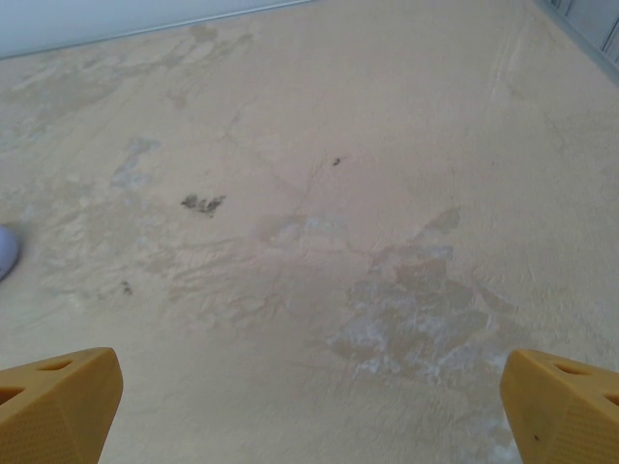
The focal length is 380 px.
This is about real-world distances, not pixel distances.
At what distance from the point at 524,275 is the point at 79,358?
0.693ft

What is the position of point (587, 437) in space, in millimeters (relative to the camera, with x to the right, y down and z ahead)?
(49, 37, 67)

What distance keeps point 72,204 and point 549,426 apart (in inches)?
12.34

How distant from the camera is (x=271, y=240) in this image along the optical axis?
0.799 feet

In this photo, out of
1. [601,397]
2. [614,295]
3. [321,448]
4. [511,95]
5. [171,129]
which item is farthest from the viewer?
[171,129]

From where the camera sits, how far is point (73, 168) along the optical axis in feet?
1.01

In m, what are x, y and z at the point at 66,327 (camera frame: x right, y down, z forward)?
(-0.144, 0.058, 0.226)

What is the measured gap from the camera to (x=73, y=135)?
335 millimetres

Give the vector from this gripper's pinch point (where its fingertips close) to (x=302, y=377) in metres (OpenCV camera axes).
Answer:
(-0.003, 0.041, 0.099)

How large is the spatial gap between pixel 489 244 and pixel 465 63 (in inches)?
7.29

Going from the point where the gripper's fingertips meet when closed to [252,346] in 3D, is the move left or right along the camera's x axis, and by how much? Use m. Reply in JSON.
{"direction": "left", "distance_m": 0.030}

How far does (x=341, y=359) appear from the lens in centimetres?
19.5

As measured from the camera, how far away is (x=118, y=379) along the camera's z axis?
0.10m

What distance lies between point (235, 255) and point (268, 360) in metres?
0.07

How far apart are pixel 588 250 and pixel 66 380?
24.8 cm

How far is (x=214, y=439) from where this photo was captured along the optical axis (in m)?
0.18

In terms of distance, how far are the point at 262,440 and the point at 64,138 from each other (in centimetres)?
30.7

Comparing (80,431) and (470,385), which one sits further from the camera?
(470,385)

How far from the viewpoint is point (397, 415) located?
6.98 inches

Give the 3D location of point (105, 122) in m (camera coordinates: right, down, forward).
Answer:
(-0.181, -0.097, 0.340)

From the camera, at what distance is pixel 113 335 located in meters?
0.22

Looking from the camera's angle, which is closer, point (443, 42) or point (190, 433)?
point (190, 433)

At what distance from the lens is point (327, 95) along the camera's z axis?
32.3cm

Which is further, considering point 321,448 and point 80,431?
point 321,448

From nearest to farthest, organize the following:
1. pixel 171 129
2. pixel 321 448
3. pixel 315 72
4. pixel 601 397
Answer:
pixel 601 397, pixel 321 448, pixel 171 129, pixel 315 72

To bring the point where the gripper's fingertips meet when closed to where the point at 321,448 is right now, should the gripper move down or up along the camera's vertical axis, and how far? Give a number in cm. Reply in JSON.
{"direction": "down", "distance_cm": 6.6}

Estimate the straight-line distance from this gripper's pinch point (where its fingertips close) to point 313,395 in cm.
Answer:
10.5
